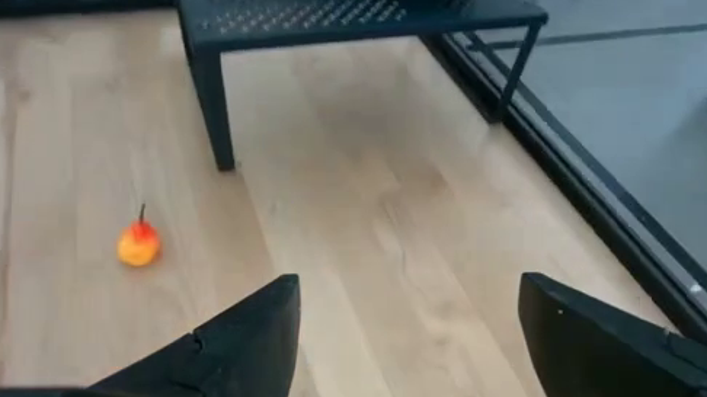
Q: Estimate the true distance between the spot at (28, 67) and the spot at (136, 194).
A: 0.229 m
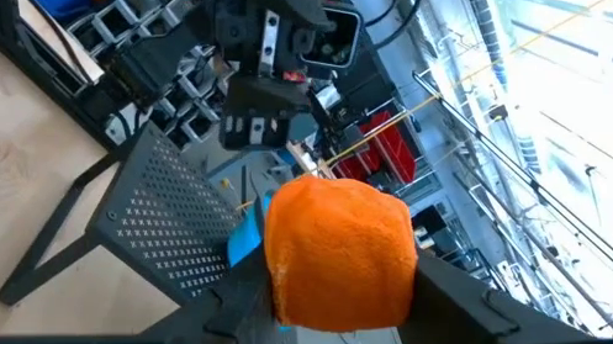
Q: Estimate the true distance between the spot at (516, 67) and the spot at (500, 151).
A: 0.970 m
